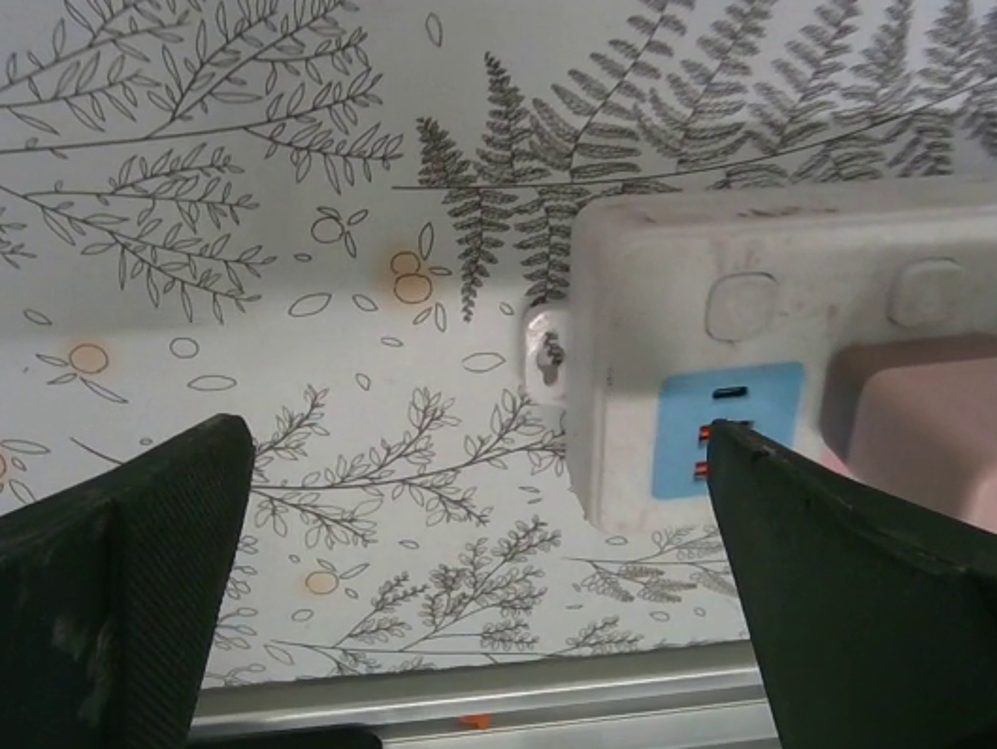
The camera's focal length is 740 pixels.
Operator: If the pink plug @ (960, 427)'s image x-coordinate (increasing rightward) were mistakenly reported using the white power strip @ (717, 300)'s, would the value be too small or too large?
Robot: too small
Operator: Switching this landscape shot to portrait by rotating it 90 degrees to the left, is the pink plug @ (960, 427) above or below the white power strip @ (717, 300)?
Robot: above
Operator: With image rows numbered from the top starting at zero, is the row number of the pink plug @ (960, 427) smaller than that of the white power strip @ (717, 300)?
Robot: no
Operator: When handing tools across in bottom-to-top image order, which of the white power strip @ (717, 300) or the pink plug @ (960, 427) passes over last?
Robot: the white power strip
